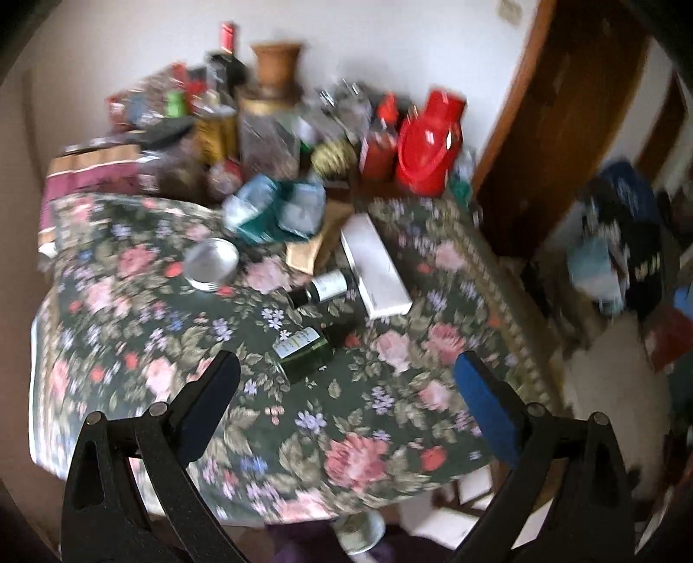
Q: Which is nearest the camera out of the small dark bottle @ column 323, row 288 and the green bottle @ column 303, row 353?
A: the green bottle
Q: Which is nearest the camera out of the round silver tin @ column 211, row 264 and the red thermos @ column 429, row 143?
A: the round silver tin
Q: Which is nearest the camera out of the floral-cloth table @ column 355, row 438 and point column 132, row 221?
A: the floral-cloth table @ column 355, row 438
Q: Which is nearest the camera out of point column 378, row 137 and the brown scrap @ column 318, row 249?
A: the brown scrap @ column 318, row 249
